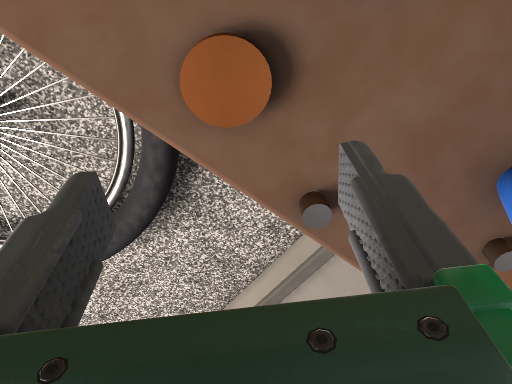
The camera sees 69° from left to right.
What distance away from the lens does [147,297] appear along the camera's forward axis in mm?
1497

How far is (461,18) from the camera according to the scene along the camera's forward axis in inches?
11.14

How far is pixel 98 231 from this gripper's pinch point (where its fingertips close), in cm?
5.0

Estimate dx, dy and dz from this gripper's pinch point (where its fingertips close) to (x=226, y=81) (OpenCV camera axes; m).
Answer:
(-0.009, -0.082, 0.131)

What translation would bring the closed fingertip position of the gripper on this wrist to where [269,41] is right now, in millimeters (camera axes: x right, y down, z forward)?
(24, -112, 131)

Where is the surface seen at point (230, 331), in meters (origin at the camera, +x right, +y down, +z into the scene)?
(-0.004, 0.023, 0.063)

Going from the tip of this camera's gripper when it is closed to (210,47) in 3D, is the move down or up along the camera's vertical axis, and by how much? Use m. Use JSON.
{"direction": "up", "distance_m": 0.103}

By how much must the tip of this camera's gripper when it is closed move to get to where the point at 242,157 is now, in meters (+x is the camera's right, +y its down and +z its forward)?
(0.002, -0.029, 0.181)

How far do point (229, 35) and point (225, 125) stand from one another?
2.68 inches

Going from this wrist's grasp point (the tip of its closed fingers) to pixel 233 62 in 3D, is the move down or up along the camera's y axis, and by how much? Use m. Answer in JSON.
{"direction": "up", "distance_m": 0.094}

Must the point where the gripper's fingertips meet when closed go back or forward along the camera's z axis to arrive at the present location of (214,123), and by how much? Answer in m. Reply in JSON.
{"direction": "forward", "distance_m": 0.148}

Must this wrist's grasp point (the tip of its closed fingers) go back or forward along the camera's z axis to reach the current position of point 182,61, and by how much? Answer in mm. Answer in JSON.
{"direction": "forward", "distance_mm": 135}

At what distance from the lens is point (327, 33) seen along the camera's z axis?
0.930ft

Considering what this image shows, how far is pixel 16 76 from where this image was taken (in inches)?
40.62

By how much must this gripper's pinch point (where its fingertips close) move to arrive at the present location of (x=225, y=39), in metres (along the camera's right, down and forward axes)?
(-0.008, -0.107, 0.116)

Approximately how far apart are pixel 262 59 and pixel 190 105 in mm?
66

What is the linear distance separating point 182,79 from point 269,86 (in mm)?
66

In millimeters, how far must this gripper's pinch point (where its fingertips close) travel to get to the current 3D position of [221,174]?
190

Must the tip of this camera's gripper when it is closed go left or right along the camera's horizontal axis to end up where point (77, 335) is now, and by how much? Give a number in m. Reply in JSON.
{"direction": "left", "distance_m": 0.017}

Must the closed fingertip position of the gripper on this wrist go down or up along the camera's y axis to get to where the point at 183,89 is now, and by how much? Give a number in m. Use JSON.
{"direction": "up", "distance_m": 0.076}
